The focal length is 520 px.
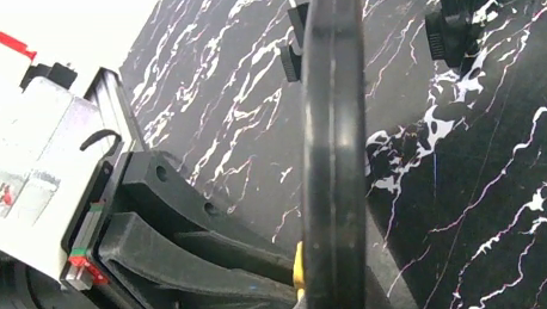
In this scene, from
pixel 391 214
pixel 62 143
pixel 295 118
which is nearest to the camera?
pixel 62 143

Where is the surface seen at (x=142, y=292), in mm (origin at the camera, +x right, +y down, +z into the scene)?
(-58, 62, 237)

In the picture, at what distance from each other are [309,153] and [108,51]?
0.872 meters

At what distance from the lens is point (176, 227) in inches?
10.13

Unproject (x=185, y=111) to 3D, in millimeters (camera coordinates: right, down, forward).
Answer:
(-99, -49, 636)

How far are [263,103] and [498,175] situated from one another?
10.68 inches

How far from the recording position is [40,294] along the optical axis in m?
0.258

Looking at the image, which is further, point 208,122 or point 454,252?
point 208,122

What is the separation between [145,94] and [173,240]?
51.3cm

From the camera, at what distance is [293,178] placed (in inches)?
17.07

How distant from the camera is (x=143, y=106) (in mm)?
736

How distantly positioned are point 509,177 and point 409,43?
14.5 centimetres

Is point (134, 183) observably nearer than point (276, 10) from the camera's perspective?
Yes

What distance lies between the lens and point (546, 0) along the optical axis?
305mm

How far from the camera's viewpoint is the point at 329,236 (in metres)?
0.062

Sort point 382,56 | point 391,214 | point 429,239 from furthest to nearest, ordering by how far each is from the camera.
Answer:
point 382,56
point 391,214
point 429,239

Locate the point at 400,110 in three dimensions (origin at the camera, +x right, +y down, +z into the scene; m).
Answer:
(0.091, -0.032, 0.366)

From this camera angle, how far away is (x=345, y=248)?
6.2cm

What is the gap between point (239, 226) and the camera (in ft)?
0.889

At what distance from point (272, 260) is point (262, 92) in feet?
0.907

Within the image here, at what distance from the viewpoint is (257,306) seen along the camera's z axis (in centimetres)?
26.3

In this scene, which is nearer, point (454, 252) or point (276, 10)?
point (454, 252)
